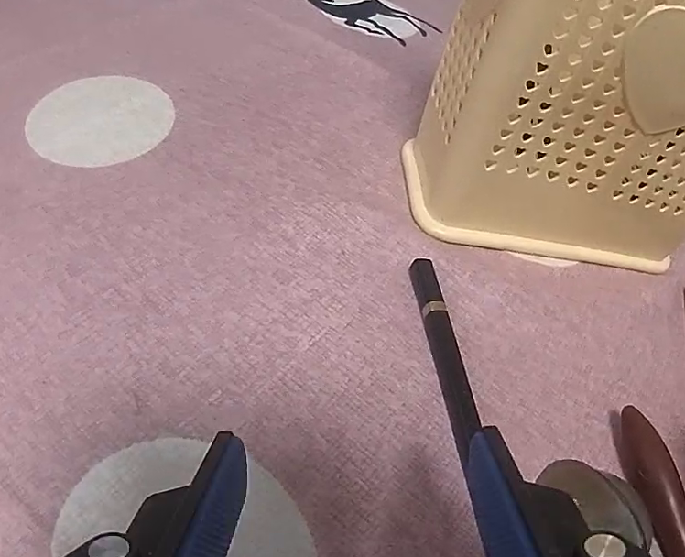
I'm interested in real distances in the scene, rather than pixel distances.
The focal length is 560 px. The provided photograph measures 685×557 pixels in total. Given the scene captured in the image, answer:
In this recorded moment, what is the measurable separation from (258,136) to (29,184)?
0.325ft

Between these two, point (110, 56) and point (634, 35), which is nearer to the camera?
point (634, 35)

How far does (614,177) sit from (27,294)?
0.214 m

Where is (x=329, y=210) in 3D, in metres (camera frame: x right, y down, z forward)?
(-0.005, -0.026, 0.214)

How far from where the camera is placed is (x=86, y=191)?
19.8 cm

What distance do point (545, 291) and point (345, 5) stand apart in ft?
0.825

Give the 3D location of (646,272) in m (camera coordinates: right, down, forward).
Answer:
(0.142, -0.004, 0.236)

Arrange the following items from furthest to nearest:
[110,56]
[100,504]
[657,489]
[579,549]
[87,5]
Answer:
[87,5] → [110,56] → [657,489] → [100,504] → [579,549]

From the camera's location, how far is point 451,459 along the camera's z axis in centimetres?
15.9

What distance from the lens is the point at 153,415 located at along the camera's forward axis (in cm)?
14.9

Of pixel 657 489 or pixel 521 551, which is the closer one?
pixel 521 551

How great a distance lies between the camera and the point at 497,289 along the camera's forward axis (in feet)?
0.681

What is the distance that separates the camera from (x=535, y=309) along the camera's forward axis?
205 mm

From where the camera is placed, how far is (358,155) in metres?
0.243

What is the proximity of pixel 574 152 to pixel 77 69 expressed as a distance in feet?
0.769

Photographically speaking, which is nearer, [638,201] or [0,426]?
[0,426]

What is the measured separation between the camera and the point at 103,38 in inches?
10.69

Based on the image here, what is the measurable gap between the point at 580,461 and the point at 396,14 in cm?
31.5

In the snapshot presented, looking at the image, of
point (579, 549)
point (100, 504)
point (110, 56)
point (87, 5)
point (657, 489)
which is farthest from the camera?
point (87, 5)

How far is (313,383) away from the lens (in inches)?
6.55

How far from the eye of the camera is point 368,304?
0.625 feet

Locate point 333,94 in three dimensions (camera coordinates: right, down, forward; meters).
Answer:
(-0.005, -0.092, 0.272)

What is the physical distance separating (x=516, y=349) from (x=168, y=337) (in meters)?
0.118
